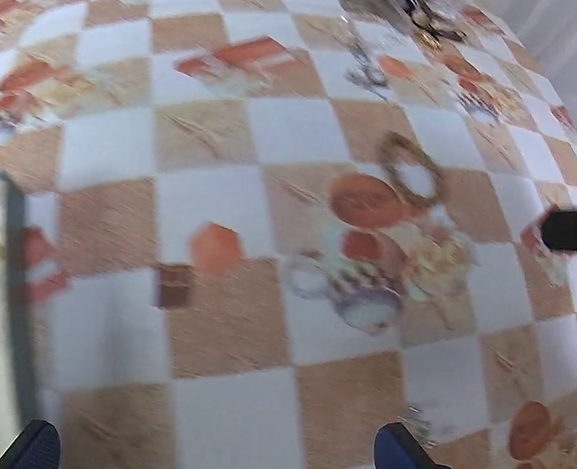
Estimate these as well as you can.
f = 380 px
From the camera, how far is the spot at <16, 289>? 0.164 m
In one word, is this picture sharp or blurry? Blurry
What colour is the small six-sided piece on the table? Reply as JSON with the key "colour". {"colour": "orange"}
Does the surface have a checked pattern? Yes, it is checked.
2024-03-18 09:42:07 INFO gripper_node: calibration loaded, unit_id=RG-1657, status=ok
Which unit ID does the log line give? The unit ID in the log line is RG-1657.
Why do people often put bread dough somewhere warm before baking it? To help it rise
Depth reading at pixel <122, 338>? 0.183 m
